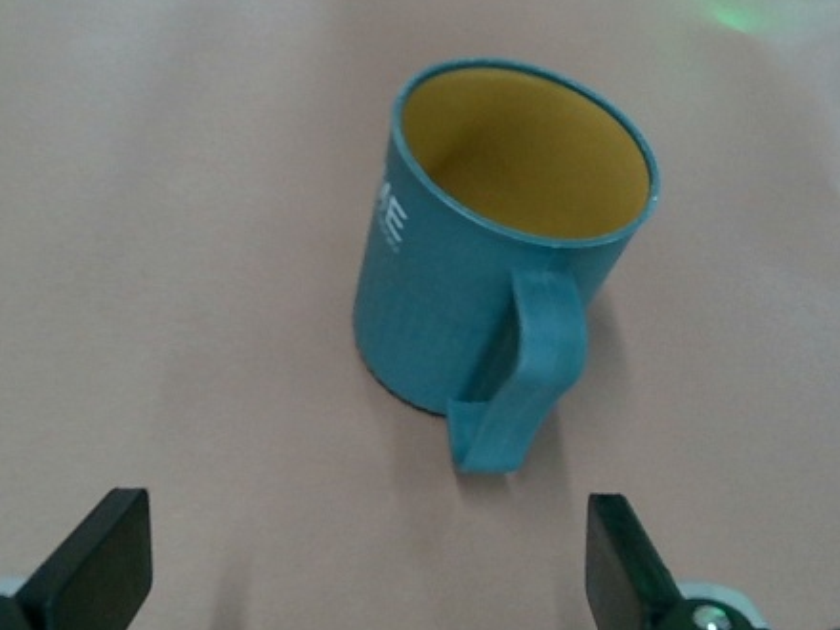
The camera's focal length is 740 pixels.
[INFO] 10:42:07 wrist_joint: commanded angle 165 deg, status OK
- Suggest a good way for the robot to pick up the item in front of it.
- Grip the handle or rim, keeping it upright.
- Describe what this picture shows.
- A blue-green mug with a yellow inside stands on a plain beige surface, with two dark gripper fingers at the bottom edge of the view.
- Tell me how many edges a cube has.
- A cube has 12 edges.
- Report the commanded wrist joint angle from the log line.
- 165 degrees
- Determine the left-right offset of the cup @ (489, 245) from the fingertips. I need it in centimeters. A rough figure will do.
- Right: 3 centimeters.
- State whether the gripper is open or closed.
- It is open.
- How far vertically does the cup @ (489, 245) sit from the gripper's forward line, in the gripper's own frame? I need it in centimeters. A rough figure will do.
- Up: 5 centimeters.
